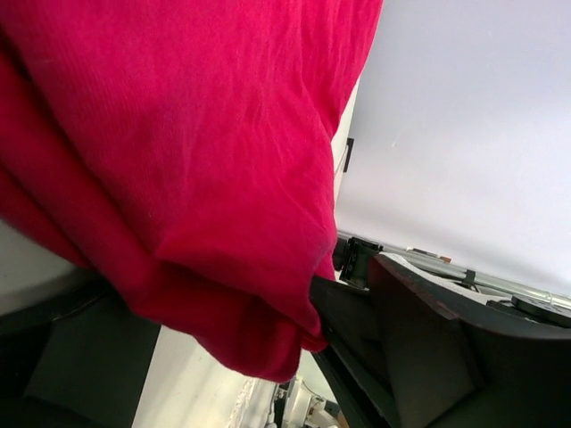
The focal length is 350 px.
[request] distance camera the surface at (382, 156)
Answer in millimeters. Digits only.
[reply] 832
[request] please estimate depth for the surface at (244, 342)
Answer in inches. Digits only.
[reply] 4.9
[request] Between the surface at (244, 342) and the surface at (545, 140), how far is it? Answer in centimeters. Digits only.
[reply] 80.5
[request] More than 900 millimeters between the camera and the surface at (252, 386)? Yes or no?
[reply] No
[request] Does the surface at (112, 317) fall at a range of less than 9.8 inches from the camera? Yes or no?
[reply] Yes
